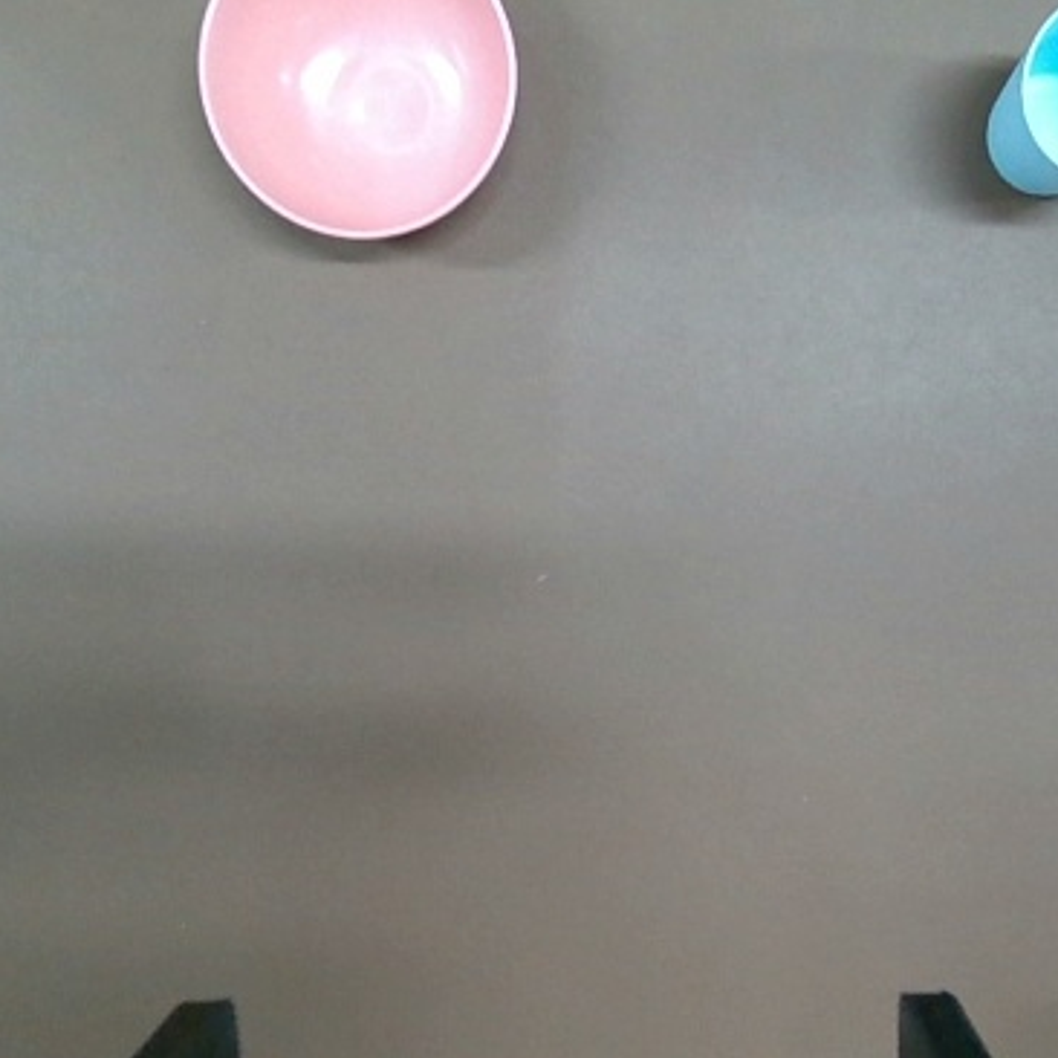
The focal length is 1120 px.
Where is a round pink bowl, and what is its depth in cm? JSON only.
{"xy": [357, 41], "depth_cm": 50.6}
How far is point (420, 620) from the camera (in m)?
0.57
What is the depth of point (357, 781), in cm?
58.3
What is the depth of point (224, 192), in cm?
53.4
